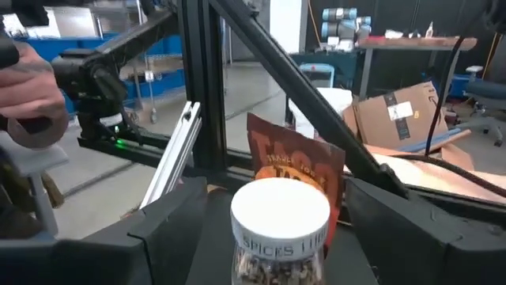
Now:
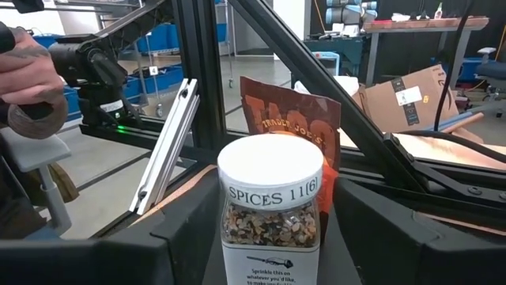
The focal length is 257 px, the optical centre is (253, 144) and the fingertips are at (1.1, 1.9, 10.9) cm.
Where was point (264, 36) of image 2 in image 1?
[264, 62]
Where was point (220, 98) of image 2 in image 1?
[222, 118]
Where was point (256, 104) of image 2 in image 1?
[262, 139]
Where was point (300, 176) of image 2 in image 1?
[310, 230]
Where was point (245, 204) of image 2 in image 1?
[258, 254]
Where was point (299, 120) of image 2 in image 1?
[303, 160]
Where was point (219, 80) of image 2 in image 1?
[221, 100]
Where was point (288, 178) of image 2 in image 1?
[299, 231]
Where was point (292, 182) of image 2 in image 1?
[302, 236]
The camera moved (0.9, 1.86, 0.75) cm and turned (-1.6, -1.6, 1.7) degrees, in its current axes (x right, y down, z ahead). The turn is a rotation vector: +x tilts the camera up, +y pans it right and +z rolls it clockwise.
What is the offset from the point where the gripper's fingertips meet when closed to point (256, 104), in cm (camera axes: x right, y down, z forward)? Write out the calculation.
Same point in image 1: (262, 139)
Lens distortion: small
With the camera's turn undone = (262, 139) rotated by (1.6, 1.6, -1.7) degrees = (269, 131)
Parallax in y = 131 − 104 = 27 px
Pixels from centre = 131 − 144 = -13 px
Depth = (focal length × move down − pixels from centre × move ahead) ÷ parallax = (257 × 1.86 − (-13) × 0.75) ÷ 27 = (478.02 − (-9.75)) ÷ 27 = 487.77 ÷ 27 = 18.1 cm
Right of the camera = (x − centre x) × depth ÷ focal length = (256 − 253) × 18.1 ÷ 257 = 0.2 cm
Down from the camera = (y − centre y) × depth ÷ focal length = (104 − 144) × 18.1 ÷ 257 = -2.8 cm
Offset = (right, down, depth) − fingertips = (0.2, -2.8, 18.1) − (1.1, 1.9, 10.9) = (-0.9, -4.7, 7.2) cm
Between the fingers? no
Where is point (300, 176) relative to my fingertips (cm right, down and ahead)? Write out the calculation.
Same point in image 1: (310, 230)
Lens distortion: small
With the camera's turn undone = (310, 230) rotated by (1.6, 1.6, -1.7) degrees = (319, 221)
Parallax in y = 221 − 176 = 45 px
Pixels from centre = 221 − 144 = 77 px
Depth = (focal length × move down − pixels from centre × move ahead) ÷ parallax = (257 × 1.86 − 77 × 0.75) ÷ 45 = (478.02 − 57.75) ÷ 45 = 420.27 ÷ 45 = 9.3 cm
Right of the camera = (x − centre x) × depth ÷ focal length = (300 − 253) × 9.3 ÷ 257 = 1.7 cm
Down from the camera = (y − centre y) × depth ÷ focal length = (176 − 144) × 9.3 ÷ 257 = 1.2 cm
Offset = (right, down, depth) − fingertips = (1.7, 1.2, 9.3) − (1.1, 1.9, 10.9) = (0.6, -0.7, -1.6) cm
Between the fingers? maybe
